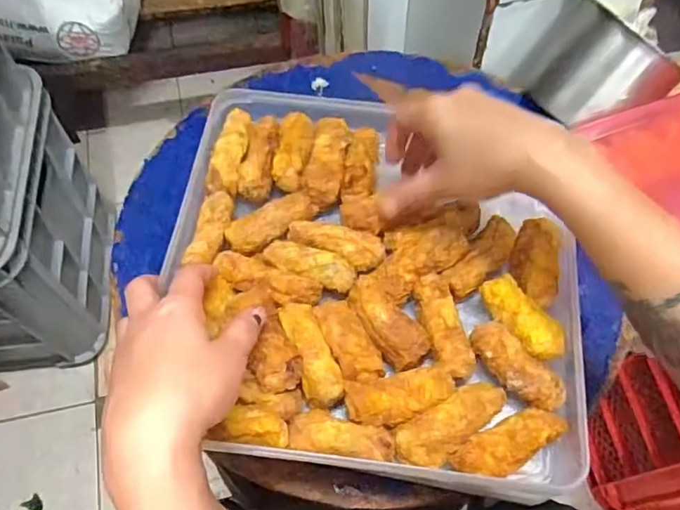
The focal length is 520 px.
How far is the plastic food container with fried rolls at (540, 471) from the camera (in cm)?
40.0
